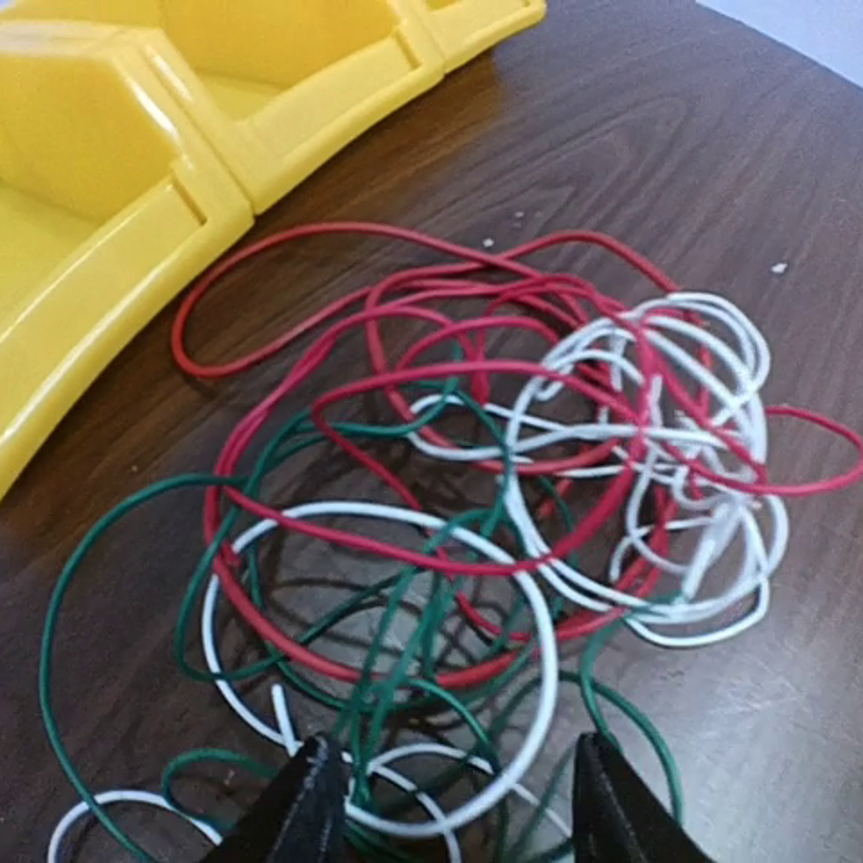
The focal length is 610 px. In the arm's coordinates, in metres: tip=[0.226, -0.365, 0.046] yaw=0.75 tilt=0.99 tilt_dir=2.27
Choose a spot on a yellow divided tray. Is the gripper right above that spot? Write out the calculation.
Yellow divided tray: pixel (63, 162)
Going straight down, the gripper lands at: (445, 770)
Error right in the image ≈ -0.147 m
Error up in the image ≈ 0.175 m
Image right, in the arm's axes = (cos(yaw), sin(yaw)) = (cos(0.75), sin(0.75)) = (0.732, 0.682)
Image up, in the arm's axes = (-sin(yaw), cos(yaw)) = (-0.682, 0.732)
Move = error right · image right + error up · image up = -0.147 · (0.732, 0.682) + 0.175 · (-0.682, 0.732) = (-0.227, 0.028) m
Target = tip + move = (0.226, -0.365) + (-0.227, 0.028) = (-0.001, -0.337) m
Length of the move = √((-0.227)² + 0.028²) = 0.229 m
Lined up (within 0.02 m)? 0.229 ≥ 0.02, so no
